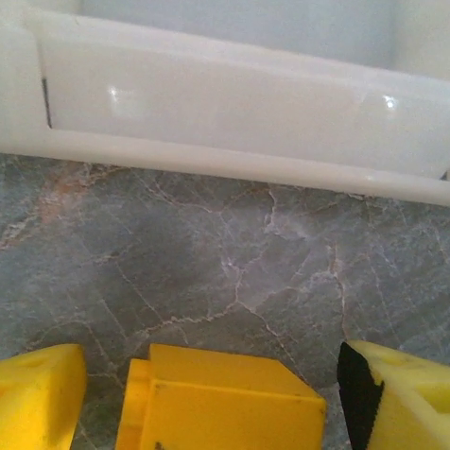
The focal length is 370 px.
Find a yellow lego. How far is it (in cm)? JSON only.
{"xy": [222, 403], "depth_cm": 7.8}
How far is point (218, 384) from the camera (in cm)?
8.0
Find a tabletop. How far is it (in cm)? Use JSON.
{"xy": [189, 251], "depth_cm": 10.9}
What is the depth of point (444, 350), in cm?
11.9
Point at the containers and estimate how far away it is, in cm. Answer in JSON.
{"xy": [255, 119], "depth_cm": 7.4}
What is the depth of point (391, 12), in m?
0.12
